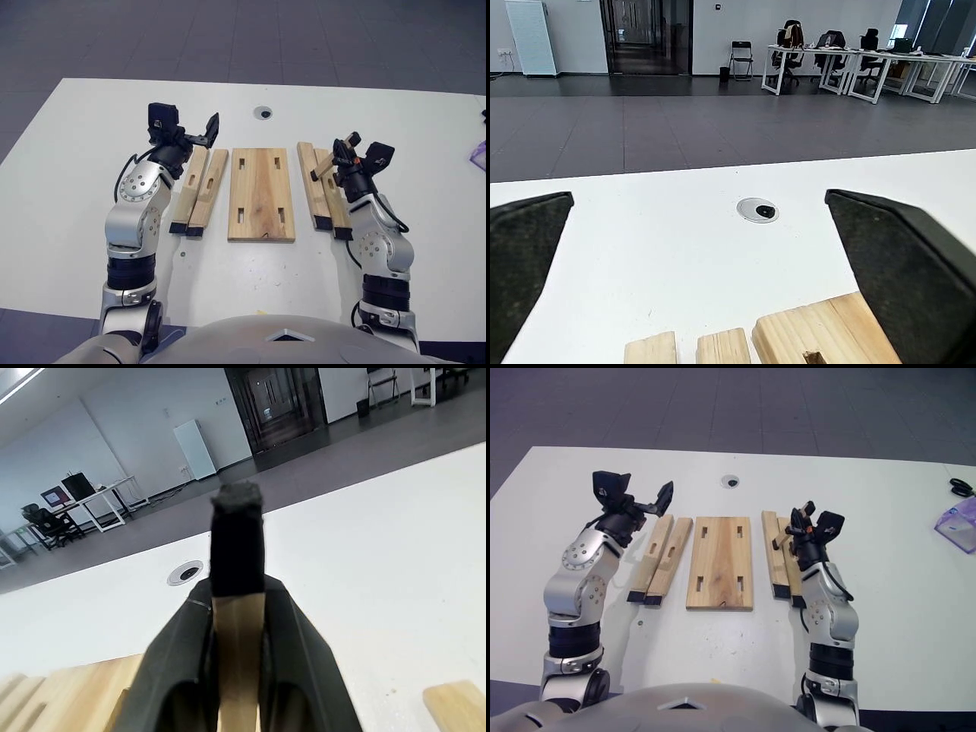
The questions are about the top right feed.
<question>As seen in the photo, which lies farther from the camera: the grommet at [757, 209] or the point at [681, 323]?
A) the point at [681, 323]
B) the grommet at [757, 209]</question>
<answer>B</answer>
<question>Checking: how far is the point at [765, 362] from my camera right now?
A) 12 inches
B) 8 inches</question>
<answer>B</answer>
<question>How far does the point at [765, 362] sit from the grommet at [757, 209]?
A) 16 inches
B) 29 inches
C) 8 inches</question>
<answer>C</answer>
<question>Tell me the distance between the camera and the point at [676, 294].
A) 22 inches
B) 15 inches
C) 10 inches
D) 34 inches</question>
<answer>C</answer>
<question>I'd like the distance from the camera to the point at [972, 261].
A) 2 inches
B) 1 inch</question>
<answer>A</answer>
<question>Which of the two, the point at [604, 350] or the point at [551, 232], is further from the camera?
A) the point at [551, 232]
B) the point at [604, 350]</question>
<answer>B</answer>
